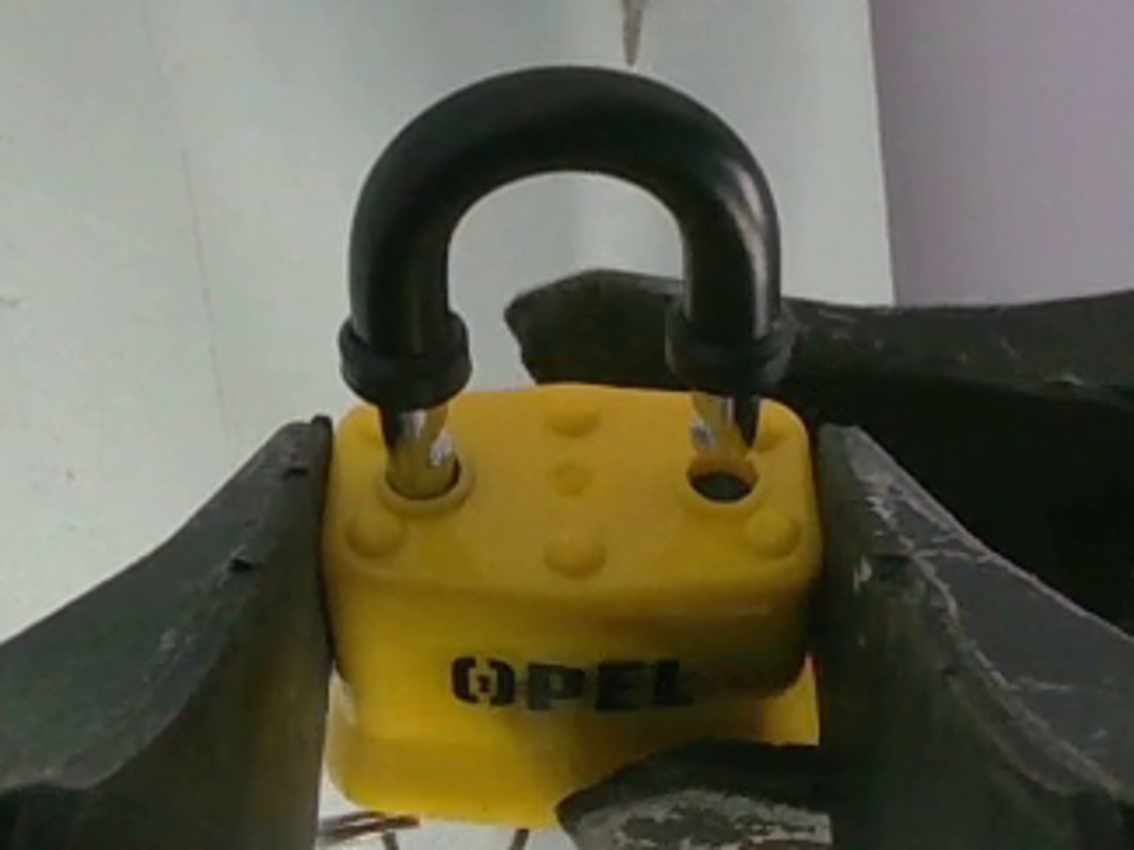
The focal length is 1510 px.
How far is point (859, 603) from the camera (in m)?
0.116
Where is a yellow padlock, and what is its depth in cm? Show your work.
Location: (568, 522)
Opposite edges: (337, 449), (806, 449)
Size in pixels = 806 − 337 = 469 px
True size ≈ 4.2 cm
Distance = focal length × true size / size in pixels = 1510 × 4.2 / 469 = 13.5 cm
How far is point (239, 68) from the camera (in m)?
0.469
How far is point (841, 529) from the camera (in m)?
0.124
